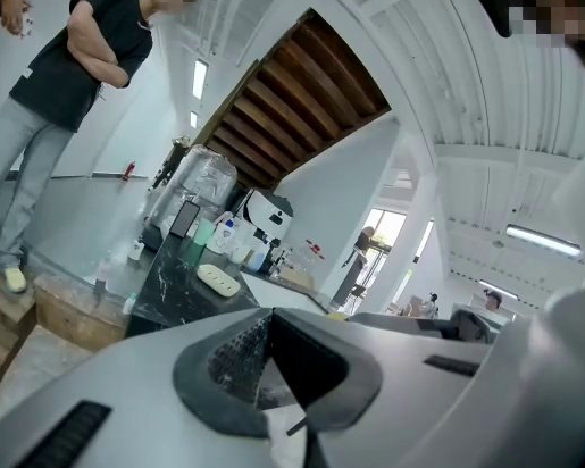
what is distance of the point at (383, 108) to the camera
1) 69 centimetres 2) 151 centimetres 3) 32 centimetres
2) 151 centimetres
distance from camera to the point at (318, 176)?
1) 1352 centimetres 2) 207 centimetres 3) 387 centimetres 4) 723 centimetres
2) 207 centimetres
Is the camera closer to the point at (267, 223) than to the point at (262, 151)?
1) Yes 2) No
1) Yes
